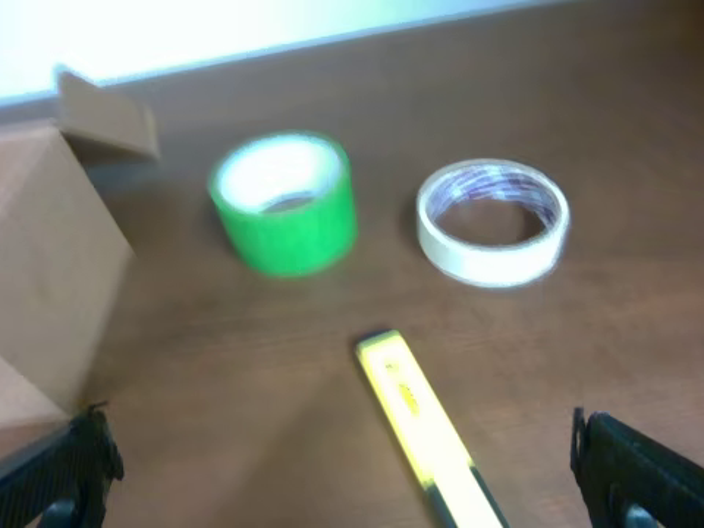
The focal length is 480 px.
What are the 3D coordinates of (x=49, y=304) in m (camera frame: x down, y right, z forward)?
(0.021, -0.159, 0.247)

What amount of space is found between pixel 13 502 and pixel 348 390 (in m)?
0.191

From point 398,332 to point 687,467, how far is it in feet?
0.662

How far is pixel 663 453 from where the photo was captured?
0.075 m

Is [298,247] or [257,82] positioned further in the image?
[257,82]

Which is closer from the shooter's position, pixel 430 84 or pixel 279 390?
pixel 279 390

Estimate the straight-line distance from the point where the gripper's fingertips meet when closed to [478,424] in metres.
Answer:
0.154

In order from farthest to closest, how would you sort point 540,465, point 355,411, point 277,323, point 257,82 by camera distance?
1. point 257,82
2. point 277,323
3. point 355,411
4. point 540,465

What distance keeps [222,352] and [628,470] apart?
0.755ft

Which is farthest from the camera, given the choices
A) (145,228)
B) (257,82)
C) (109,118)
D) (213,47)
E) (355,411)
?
(213,47)

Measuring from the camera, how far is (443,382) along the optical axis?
246mm

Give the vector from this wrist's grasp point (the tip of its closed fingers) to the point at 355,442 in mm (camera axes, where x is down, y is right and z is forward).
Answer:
(52, 3, 135)

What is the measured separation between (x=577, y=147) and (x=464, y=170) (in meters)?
0.113

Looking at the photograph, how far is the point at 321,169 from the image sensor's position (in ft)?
1.102

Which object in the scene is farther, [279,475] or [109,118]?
[109,118]

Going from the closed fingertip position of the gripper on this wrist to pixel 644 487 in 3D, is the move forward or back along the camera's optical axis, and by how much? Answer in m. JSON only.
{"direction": "back", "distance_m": 0.021}

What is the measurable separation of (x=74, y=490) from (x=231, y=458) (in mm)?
160

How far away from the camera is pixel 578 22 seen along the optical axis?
1.727 ft

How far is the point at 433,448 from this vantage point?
0.689 feet

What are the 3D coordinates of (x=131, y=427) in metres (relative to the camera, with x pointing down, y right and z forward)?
(0.086, -0.116, 0.247)

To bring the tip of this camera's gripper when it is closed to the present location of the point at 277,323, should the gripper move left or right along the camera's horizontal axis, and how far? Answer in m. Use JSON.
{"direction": "left", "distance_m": 0.043}

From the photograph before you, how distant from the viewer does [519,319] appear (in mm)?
268

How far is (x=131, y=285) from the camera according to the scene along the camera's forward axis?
32.0cm

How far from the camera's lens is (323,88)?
1.584 feet

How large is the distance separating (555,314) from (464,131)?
0.196 meters

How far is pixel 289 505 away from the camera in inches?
8.38

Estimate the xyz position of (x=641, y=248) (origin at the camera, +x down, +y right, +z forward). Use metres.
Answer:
(-0.010, 0.179, 0.294)
